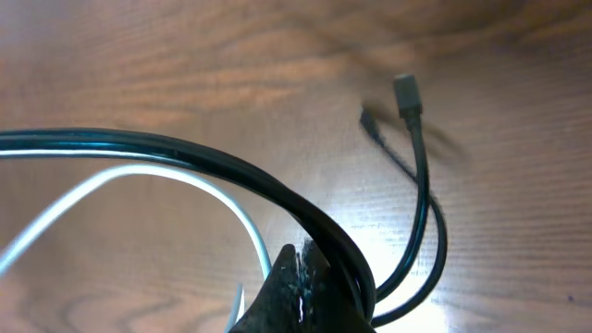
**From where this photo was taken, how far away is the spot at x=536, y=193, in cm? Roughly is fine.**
18 centimetres

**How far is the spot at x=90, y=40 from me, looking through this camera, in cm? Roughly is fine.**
30 centimetres

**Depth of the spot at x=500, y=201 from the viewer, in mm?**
191 millimetres

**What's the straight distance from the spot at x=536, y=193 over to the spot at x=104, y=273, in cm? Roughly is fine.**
42 centimetres

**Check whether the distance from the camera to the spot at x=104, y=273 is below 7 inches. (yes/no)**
no

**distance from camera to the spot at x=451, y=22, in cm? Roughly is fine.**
19 centimetres

